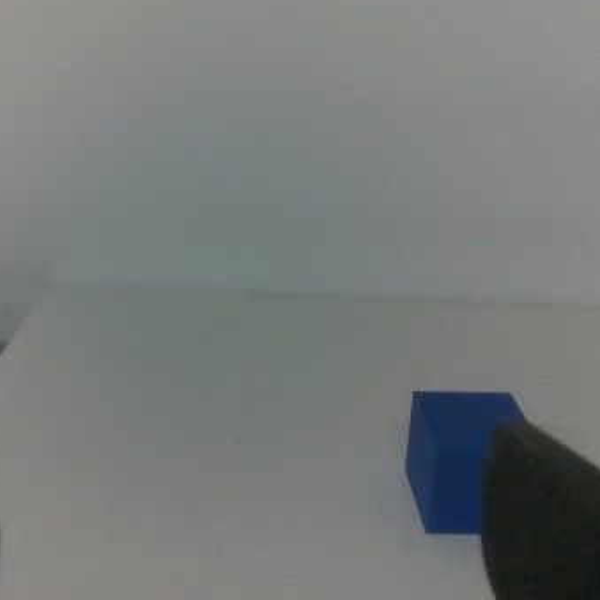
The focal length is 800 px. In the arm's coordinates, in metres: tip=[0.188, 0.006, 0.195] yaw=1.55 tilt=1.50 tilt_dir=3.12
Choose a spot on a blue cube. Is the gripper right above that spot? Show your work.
Blue cube: pixel (453, 416)
Where the gripper would land: below the picture
Gap right in the picture ≈ 0.122 m
Gap up in the picture ≈ 0.241 m
Picture right, in the arm's axes = (cos(yaw), sin(yaw)) = (cos(1.55), sin(1.55)) = (0.021, 1.000)
Picture up, in the arm's axes = (-sin(yaw), cos(yaw)) = (-1.000, 0.021)
Move = gap right · picture right + gap up · picture up = 0.122 · (0.021, 1.000) + 0.241 · (-1.000, 0.021) = (-0.238, 0.127) m
Goal = tip + move = (0.188, 0.006) + (-0.238, 0.127) = (-0.050, 0.133) m
Length of the move = √((-0.238)² + 0.127²) = 0.270 m
Lined up (within 0.02 m)? 0.270 ≥ 0.02, so no
